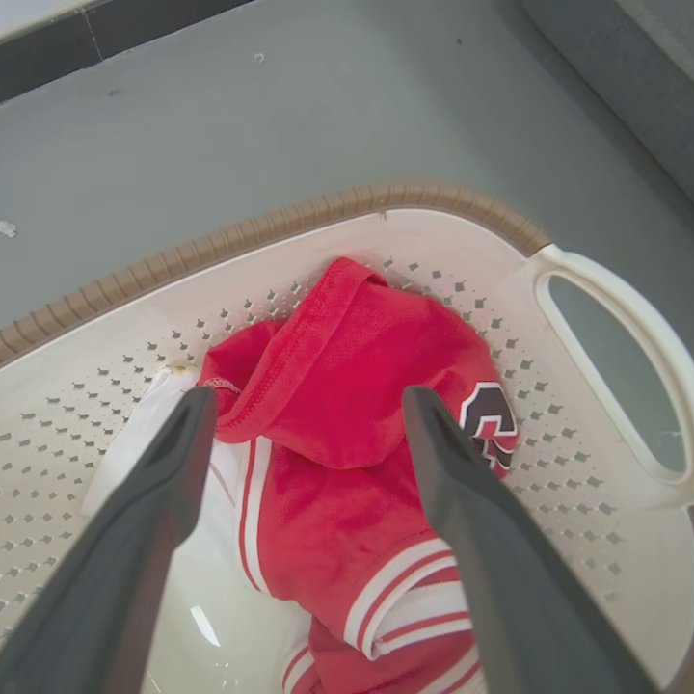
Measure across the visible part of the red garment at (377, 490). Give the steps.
Real span ≈ 17.0 cm
Edge pixels: (327, 271), (412, 642)
Span in pixels = √((412 - 327)² + (642 - 271)²) = 381 px
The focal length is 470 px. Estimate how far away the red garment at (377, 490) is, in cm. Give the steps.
Distance from the camera = focal length × real span / span in pixels = 470 × 17.0 / 381 = 21.0 cm
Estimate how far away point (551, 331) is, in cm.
20.4
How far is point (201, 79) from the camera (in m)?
0.424
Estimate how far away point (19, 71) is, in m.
0.380
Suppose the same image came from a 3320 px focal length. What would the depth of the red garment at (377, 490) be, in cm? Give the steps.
Distance from the camera = focal length × real span / span in pixels = 3320 × 17.0 / 381 = 148.1 cm
